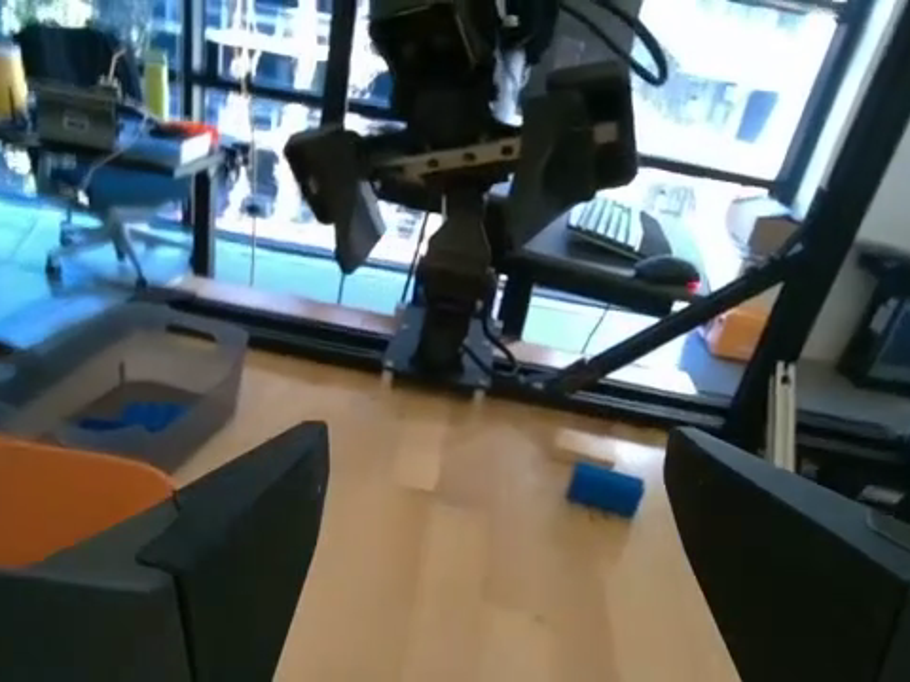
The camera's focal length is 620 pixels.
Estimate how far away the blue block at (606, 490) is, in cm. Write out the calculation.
Real size ≈ 6.5 cm
Edge pixels: (570, 479), (639, 500)
Apparent size = √((639 - 570)² + (500 - 479)²) = 72 px
Distance from the camera = focal length · real size / apparent size = 620 · 6.5 / 72 = 56.0 cm
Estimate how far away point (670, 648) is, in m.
0.44
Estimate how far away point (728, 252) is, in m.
3.33
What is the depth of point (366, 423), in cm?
62.6
